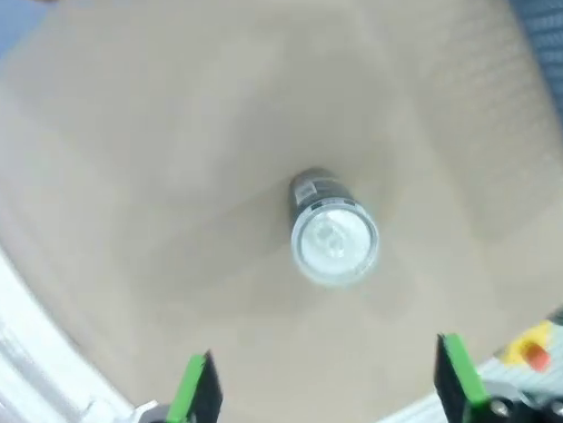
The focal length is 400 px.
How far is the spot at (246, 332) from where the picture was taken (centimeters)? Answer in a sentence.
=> The range from the camera to the spot at (246, 332) is 41.5 centimeters.
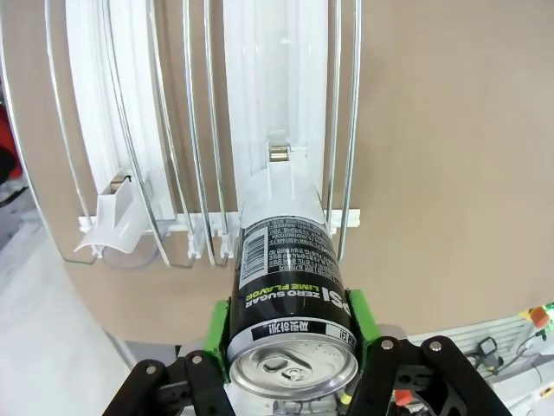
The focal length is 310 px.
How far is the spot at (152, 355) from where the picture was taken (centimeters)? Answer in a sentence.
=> The range from the camera to the spot at (152, 355) is 183.8 centimeters.
